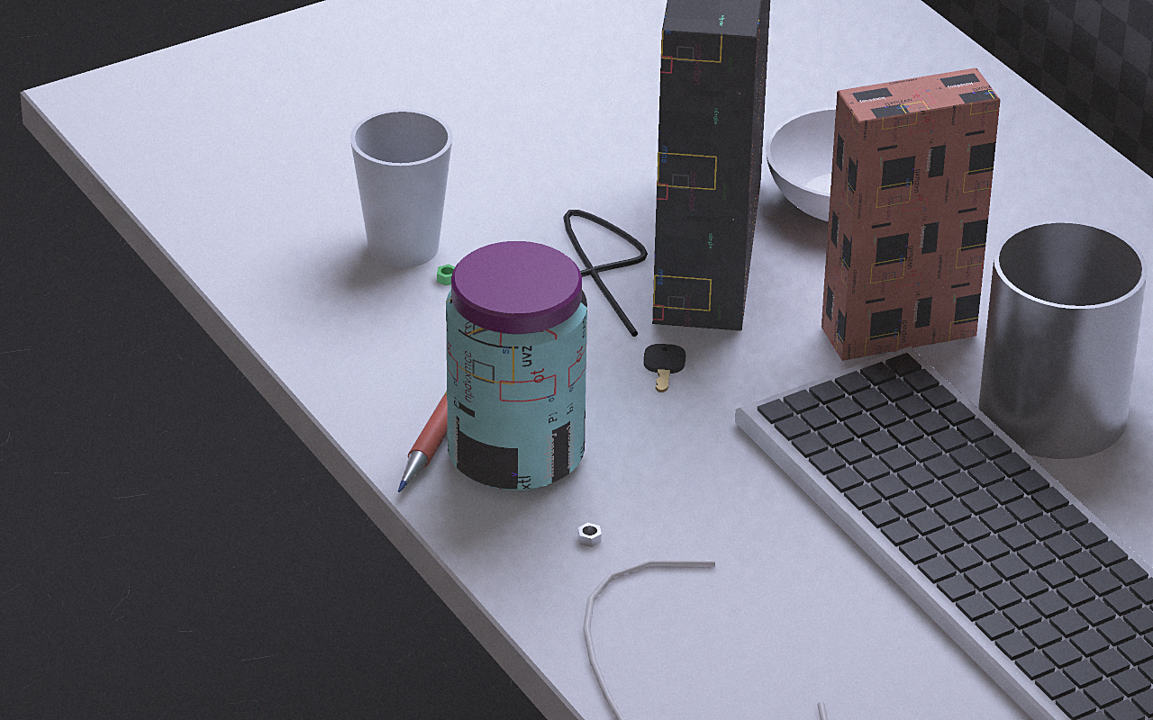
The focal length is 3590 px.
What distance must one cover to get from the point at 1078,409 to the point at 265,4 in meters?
1.950

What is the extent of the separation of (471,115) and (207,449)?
92.4cm

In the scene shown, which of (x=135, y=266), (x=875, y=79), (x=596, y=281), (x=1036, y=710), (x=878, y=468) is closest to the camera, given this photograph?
(x=1036, y=710)

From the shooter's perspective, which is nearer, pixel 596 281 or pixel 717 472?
pixel 717 472

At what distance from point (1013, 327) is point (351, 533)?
1.196 m

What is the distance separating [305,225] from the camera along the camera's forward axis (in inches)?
93.12

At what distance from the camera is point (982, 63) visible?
253.5cm

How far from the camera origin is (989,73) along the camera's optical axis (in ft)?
8.283

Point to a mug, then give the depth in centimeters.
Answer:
(1066, 348), 212.8 centimeters

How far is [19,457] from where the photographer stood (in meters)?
3.308

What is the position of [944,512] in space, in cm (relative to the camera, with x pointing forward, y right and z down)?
(211.0, 21.6, 9.0)

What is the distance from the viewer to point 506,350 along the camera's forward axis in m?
2.077

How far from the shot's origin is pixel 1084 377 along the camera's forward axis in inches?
84.34

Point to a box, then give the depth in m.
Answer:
(709, 159), 2.202 m

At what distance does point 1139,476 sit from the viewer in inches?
85.28

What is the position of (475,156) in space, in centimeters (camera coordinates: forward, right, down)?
(243.3, -6.9, -13.8)

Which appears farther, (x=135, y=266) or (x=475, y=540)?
(x=135, y=266)

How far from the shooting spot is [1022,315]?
6.981 ft

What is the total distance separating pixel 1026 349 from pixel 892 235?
0.400 ft
